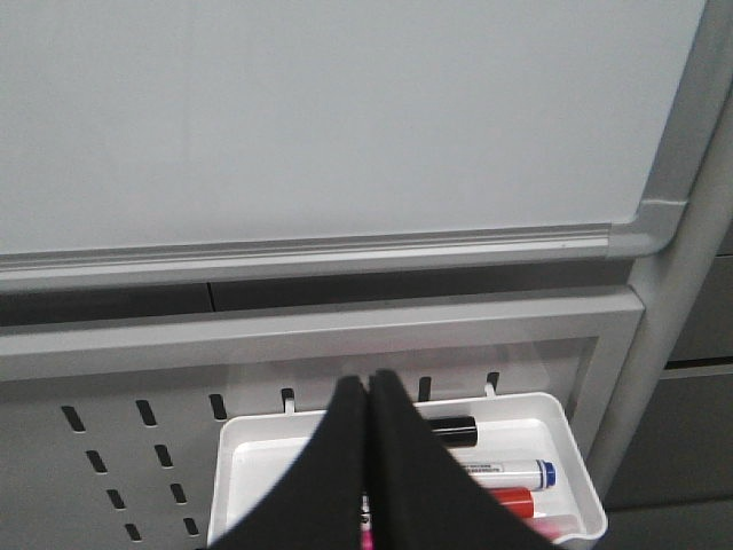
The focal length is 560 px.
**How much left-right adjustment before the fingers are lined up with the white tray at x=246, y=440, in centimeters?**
left 7.7 cm

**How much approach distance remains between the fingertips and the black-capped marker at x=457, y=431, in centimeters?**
19.1 cm

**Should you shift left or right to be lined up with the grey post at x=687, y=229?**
right

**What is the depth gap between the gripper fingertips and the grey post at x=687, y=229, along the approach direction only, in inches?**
6.6 in

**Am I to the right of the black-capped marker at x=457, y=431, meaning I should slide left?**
no

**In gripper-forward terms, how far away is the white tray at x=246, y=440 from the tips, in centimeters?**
19.8 cm

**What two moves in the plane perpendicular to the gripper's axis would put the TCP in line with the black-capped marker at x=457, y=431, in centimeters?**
right 5.6 cm / down 15.0 cm

